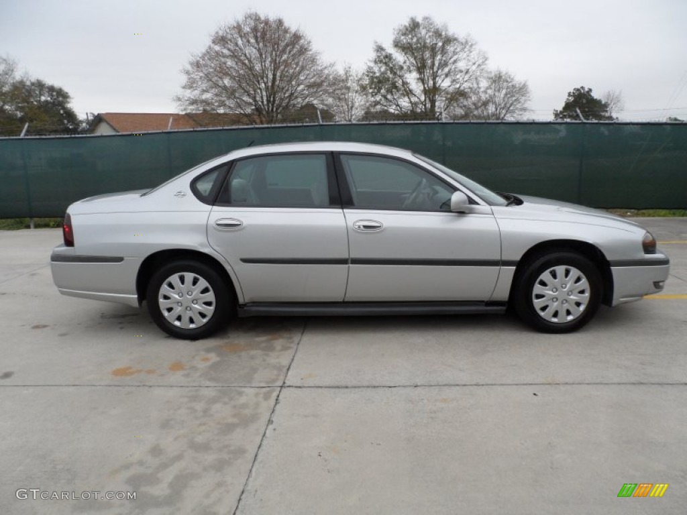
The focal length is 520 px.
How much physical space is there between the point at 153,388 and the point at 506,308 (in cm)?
277

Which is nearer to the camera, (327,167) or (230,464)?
(230,464)

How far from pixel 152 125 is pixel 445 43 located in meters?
27.2

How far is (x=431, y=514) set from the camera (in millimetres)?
2223

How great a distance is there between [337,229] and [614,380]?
7.19 feet

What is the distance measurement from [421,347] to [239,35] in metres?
35.5

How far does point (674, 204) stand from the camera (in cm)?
1016

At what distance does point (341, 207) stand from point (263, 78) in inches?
1314

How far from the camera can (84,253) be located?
4.22 m

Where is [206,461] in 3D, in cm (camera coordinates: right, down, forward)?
(-69, 103, 263)

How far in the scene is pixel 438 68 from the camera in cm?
4281

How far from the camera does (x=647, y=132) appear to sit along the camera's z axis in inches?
390

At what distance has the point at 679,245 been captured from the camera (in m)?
7.82

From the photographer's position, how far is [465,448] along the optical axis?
2686mm

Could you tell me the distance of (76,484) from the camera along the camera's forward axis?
2.47 meters

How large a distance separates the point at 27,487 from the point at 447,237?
3.08 metres

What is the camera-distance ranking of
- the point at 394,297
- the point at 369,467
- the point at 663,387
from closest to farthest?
the point at 369,467, the point at 663,387, the point at 394,297

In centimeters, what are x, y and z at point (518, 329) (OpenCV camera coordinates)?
(147, 61, 438)

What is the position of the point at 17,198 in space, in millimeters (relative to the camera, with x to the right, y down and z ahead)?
(-6615, -1203, 10555)

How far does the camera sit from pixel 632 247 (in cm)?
414

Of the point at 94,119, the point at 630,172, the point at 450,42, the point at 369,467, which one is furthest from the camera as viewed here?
the point at 450,42

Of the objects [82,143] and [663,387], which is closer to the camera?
[663,387]
